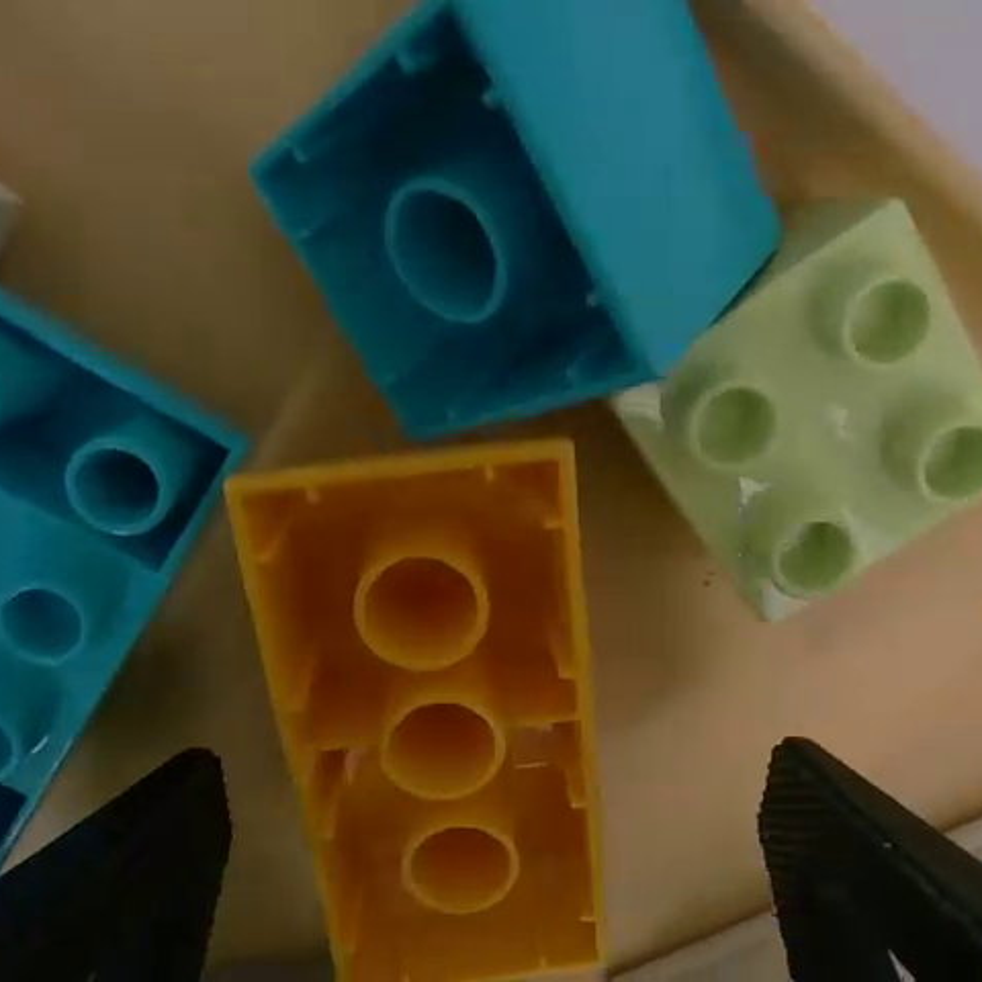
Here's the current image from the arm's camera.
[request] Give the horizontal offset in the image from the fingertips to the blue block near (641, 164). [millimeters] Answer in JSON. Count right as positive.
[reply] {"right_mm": 11}
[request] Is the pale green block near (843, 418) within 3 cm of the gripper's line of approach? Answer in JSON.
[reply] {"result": false}
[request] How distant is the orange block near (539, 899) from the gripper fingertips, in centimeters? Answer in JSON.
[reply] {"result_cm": 1.4}
